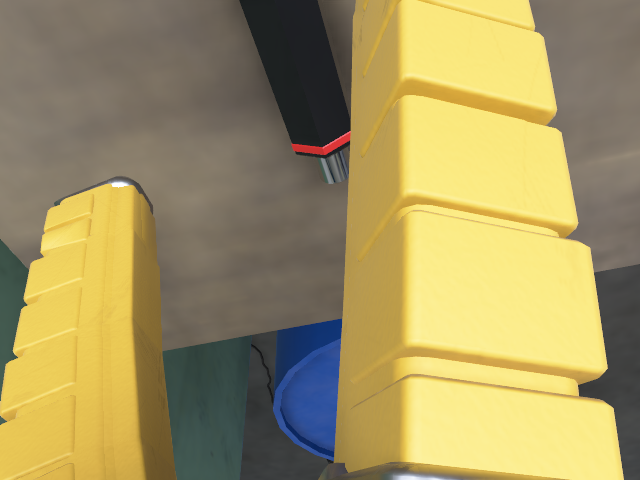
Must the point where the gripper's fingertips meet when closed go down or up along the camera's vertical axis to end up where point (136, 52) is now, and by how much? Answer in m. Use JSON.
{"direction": "up", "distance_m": 0.039}

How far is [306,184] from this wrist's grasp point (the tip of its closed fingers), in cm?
8.1

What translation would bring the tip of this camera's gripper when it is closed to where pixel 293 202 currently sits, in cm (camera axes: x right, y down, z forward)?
(-1.1, 0.5, 8.7)

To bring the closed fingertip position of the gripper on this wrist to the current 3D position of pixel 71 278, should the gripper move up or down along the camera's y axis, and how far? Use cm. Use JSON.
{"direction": "down", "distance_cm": 2.7}

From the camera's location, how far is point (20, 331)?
11.2 cm

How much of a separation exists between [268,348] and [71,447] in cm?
173.3

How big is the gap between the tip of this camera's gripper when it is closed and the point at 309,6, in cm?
4.6

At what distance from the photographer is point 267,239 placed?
0.788ft

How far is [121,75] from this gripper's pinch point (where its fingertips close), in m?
0.09

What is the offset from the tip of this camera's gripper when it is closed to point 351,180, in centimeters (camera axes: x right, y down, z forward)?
(0.3, 1.2, -6.4)

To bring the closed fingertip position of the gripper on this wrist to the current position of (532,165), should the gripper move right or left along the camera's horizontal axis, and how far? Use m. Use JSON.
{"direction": "right", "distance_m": 0.019}

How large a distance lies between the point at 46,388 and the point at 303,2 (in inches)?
4.38

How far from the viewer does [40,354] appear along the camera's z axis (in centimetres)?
10.7

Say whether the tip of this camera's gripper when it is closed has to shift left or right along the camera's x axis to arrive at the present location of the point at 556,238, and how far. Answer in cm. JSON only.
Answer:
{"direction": "right", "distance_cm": 1.9}

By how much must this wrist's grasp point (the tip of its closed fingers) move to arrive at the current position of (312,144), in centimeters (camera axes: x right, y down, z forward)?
(-0.3, -1.0, 4.4)

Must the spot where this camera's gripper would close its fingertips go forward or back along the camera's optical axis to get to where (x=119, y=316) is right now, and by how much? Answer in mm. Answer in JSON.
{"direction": "back", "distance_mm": 29}

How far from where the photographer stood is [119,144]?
0.21 metres

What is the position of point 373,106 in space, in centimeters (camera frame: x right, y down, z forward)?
(0.6, -1.5, 6.5)

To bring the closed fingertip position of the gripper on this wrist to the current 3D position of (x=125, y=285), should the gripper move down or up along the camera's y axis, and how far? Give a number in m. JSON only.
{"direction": "down", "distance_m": 0.028}

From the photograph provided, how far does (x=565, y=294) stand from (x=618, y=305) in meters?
1.83
